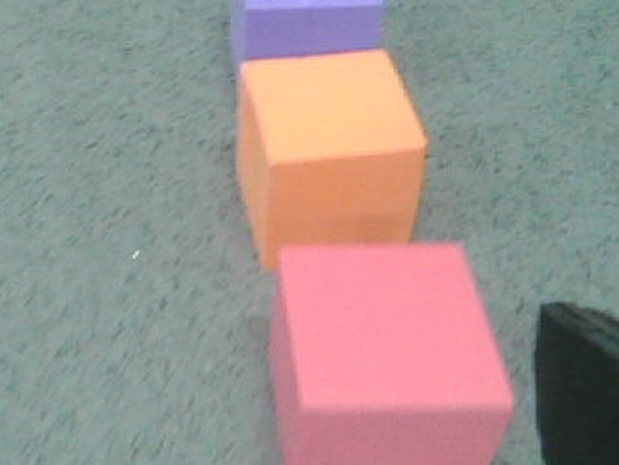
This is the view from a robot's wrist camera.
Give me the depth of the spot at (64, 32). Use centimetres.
46.5 cm
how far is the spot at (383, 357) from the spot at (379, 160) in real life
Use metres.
0.086 m
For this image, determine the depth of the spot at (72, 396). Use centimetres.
32.2 cm
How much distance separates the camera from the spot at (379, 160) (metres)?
0.333 m
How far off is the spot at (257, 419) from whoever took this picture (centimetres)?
32.4 cm
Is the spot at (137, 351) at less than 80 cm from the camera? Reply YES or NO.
YES
